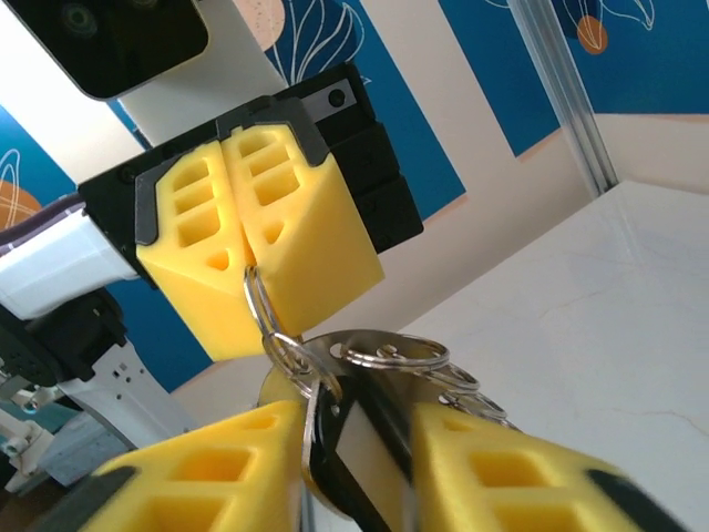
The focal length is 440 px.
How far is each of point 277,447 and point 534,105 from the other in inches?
32.79

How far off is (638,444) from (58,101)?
2.823ft

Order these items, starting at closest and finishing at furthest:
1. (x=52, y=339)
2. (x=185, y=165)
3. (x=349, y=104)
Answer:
(x=185, y=165), (x=349, y=104), (x=52, y=339)

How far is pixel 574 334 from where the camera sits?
56.0cm

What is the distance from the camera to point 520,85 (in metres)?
0.75

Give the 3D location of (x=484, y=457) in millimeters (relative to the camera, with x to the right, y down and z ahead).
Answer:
(22, 31, 71)

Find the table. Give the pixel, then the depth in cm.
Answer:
(622, 287), 57.7 cm

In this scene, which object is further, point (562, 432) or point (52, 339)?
point (562, 432)

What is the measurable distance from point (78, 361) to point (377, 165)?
1.285 ft

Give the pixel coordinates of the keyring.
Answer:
(392, 353)

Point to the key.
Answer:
(338, 472)

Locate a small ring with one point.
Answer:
[258,303]

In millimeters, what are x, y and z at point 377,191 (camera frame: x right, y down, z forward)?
(9, -27, 158)

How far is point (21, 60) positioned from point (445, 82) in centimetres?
64.5

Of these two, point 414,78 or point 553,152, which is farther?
point 553,152

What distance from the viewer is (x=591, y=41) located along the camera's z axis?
65.5 cm

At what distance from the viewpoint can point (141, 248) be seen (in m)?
0.10

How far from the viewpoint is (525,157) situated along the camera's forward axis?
0.80 metres

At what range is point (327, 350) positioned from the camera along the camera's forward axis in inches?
3.56

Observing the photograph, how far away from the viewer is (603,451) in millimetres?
422

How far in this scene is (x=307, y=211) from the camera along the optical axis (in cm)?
9.0
